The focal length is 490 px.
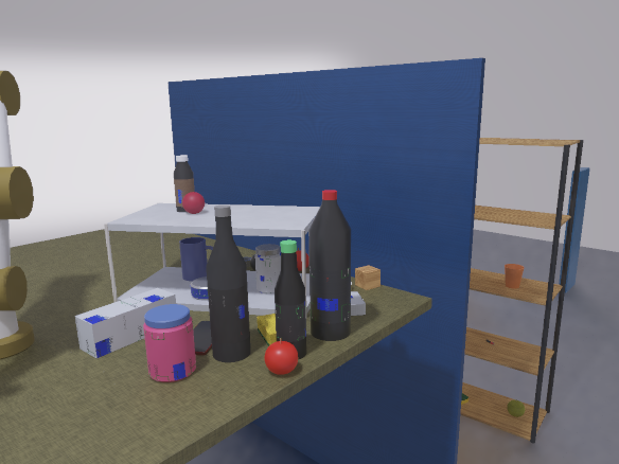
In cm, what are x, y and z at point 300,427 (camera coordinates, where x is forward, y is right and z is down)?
(199.7, -3.7, 80.2)

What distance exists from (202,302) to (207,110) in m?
1.05

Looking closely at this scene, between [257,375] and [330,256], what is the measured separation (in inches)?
10.51

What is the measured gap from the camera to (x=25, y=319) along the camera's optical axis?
45.67 inches

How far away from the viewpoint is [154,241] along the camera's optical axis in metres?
1.82

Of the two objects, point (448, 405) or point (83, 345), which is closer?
point (83, 345)

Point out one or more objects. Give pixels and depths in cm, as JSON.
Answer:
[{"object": "jar", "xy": [267, 267], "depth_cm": 121.8}, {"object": "box", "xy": [118, 322], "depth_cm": 99.6}, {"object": "bottle", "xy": [290, 301], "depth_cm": 91.7}, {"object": "mug", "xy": [193, 257], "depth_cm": 132.8}]

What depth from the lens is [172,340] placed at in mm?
857

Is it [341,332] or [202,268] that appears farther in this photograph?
[202,268]

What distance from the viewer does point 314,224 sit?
0.99 metres

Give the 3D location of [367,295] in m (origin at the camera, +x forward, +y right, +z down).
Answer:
(1.267, 0.150, 0.164)

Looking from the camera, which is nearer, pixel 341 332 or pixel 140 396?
pixel 140 396

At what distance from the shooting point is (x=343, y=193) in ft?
5.25

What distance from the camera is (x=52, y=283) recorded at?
1397mm

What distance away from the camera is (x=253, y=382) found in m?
0.87

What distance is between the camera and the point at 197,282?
123.4 centimetres

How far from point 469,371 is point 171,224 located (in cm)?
202.4

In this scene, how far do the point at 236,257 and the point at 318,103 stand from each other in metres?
0.84
